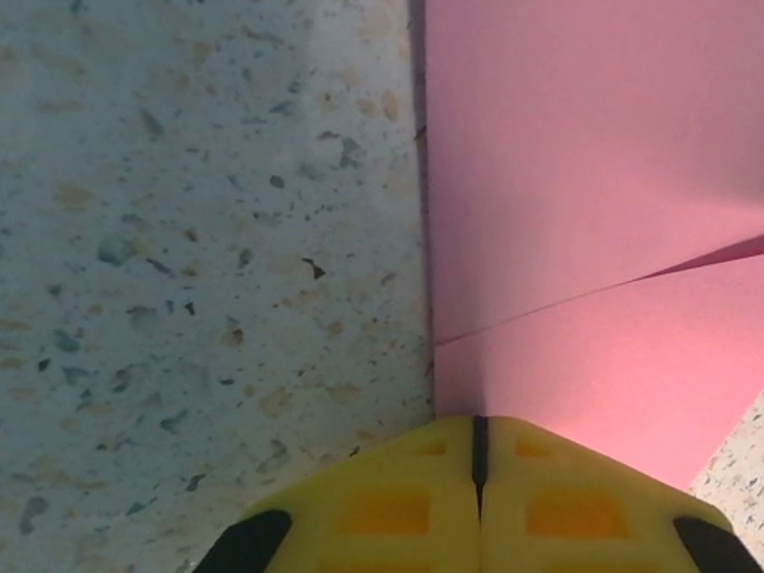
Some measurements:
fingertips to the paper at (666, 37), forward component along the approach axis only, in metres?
In the gripper's forward direction, the gap from the tips to the paper at (666, 37) measures 0.023 m.
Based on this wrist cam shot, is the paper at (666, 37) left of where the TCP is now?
No.
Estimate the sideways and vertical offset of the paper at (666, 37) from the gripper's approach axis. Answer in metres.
In the tool frame, pointing the fingers straight at the paper at (666, 37) calls for a shift of 0.026 m right and 0.058 m up.
